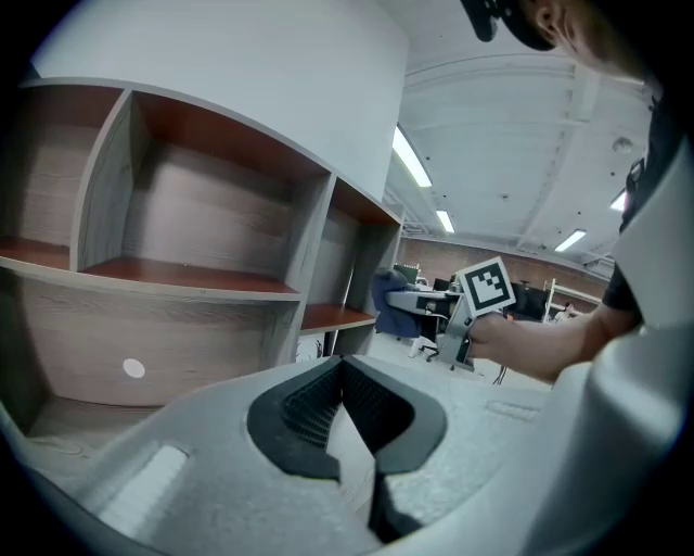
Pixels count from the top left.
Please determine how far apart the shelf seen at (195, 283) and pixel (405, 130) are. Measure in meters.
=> 2.500
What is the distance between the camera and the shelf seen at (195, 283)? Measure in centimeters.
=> 16.2
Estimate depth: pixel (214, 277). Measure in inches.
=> 8.3
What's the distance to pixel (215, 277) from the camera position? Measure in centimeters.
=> 21.2
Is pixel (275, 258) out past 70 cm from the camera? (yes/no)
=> No
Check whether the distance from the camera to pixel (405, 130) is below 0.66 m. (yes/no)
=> No
